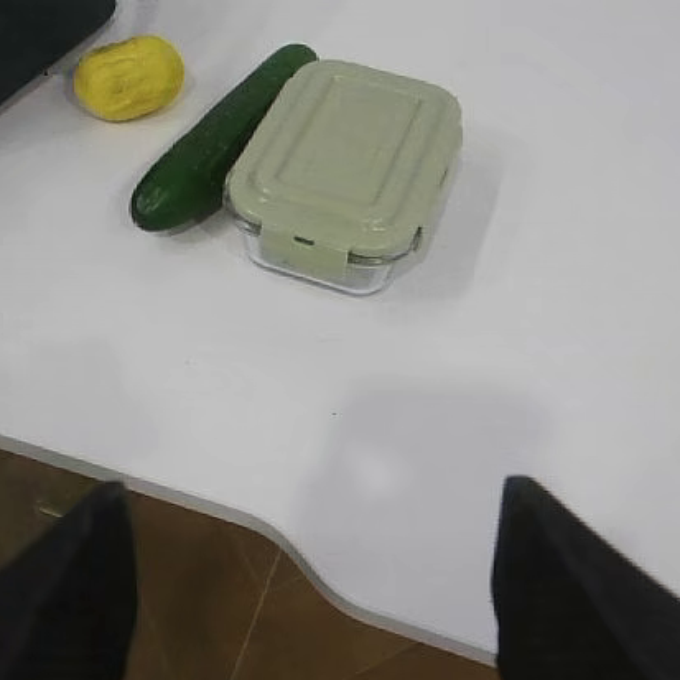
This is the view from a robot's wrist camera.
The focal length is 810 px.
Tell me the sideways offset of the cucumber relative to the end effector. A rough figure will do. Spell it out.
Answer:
left by two inches
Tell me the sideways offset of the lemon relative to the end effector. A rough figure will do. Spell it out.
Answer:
left by four inches
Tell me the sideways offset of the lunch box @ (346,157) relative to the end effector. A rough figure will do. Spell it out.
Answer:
right by one inch
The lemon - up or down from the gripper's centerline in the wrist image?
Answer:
up
